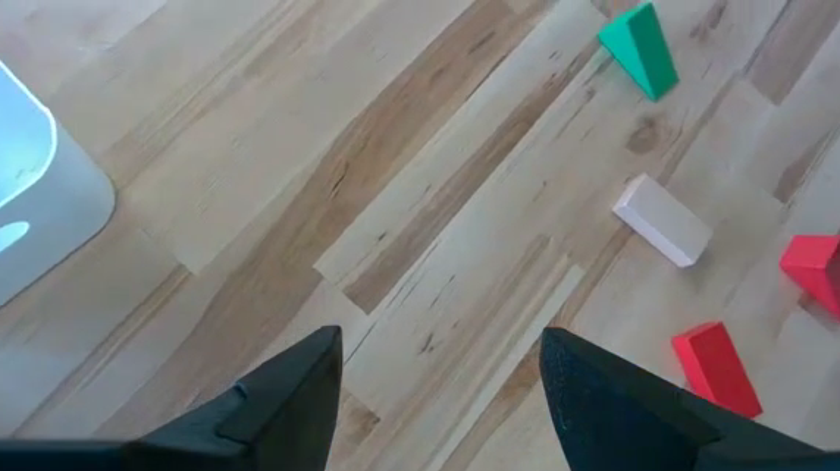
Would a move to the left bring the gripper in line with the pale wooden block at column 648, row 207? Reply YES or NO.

NO

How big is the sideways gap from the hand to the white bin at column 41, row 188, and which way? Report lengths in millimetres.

left: 159 millimetres

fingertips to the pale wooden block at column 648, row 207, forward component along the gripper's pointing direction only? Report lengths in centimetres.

approximately 20.6 centimetres

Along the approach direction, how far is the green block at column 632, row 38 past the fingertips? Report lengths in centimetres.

approximately 26.1 centimetres

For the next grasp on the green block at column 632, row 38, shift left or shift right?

right

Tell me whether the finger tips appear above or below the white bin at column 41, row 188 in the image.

below

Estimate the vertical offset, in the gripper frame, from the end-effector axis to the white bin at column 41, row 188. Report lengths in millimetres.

up: 20 millimetres

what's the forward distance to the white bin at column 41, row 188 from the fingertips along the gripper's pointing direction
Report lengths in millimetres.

approximately 95 millimetres

